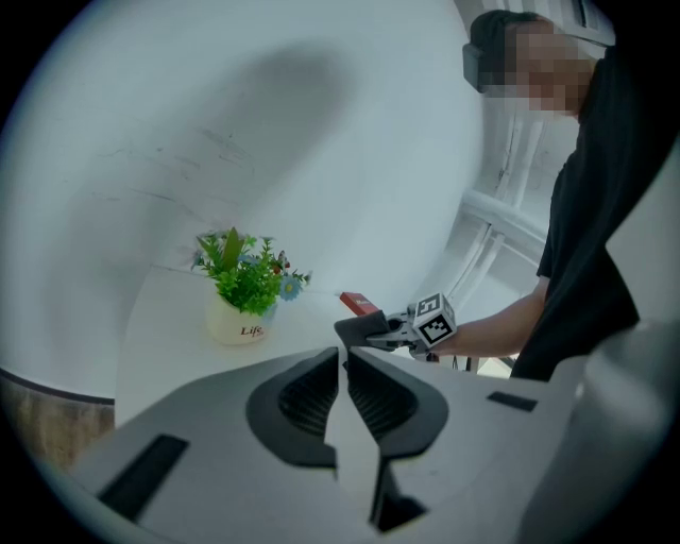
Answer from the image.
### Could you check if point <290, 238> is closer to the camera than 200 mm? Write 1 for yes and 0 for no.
0

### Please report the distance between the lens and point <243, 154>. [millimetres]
Around 257 mm

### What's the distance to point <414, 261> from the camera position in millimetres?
Around 1214 mm

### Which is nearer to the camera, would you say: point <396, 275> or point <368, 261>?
Point <368, 261>

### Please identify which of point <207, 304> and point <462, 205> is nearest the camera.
Point <207, 304>

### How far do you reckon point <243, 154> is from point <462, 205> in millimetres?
Around 1930 mm

